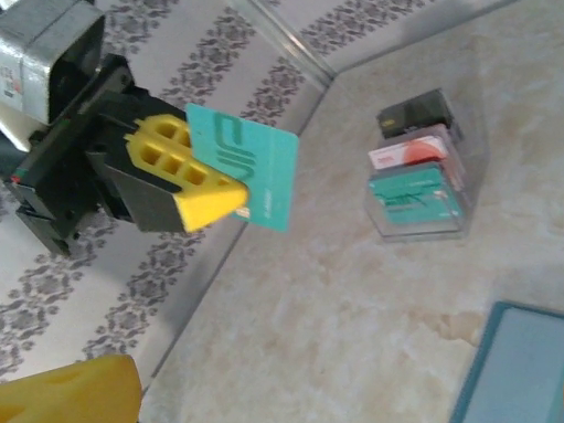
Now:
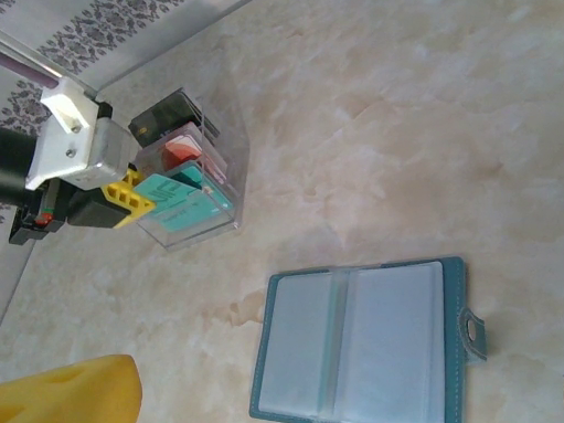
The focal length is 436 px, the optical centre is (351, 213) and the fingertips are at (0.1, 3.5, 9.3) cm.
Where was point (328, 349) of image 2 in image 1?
[557, 407]
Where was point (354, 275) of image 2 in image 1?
out of view
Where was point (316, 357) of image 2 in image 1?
[539, 410]
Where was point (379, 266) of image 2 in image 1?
out of view
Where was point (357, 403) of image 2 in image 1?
out of view
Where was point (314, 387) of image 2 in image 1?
out of view
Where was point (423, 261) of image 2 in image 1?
out of view
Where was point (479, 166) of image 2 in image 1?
out of view
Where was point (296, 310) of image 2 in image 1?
[522, 349]
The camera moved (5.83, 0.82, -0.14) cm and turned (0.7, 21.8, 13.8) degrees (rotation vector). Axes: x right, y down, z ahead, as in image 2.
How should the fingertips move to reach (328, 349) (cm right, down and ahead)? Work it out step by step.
Match in image 1: (557, 407)
Lens distortion: small
Without the rotation = (557, 407) rotated by (-0.7, -21.8, -13.8) degrees = (415, 361)
Shift in x = 415 - 328 = 87 px
Pixels from centre = 415 - 351 = 64 px
Depth = (focal length * move right - pixels from centre * move ahead) / shift = (436 * 5.83 - 64 * (-0.14)) / 87 = (2541.88 - (-8.96)) / 87 = 2550.84 / 87 = 29.3 cm
Right of the camera = (x - centre x) * depth / focal length = (328 - 351) * 29.3 / 436 = -1.5 cm
Down from the camera = (y - centre y) * depth / focal length = (349 - 213) * 29.3 / 436 = 9.1 cm
Offset = (right, down, depth) - fingertips = (-1.5, 9.1, 29.3) - (0.1, 3.5, 9.3) = (-1.6, 5.6, 20.0) cm
Between the fingers? no
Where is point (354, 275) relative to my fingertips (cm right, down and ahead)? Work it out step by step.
Match in image 1: out of view, so can't triangulate
Depth by eye: about 29.7 cm
Right of the camera = (x - centre x) * depth / focal length = (354 - 351) * 29.7 / 436 = 0.2 cm
Down from the camera = (y - centre y) * depth / focal length = (275 - 213) * 29.7 / 436 = 4.2 cm
Offset = (right, down, depth) - fingertips = (0.2, 4.2, 29.7) - (0.1, 3.5, 9.3) = (0.1, 0.7, 20.4) cm
Between the fingers? no
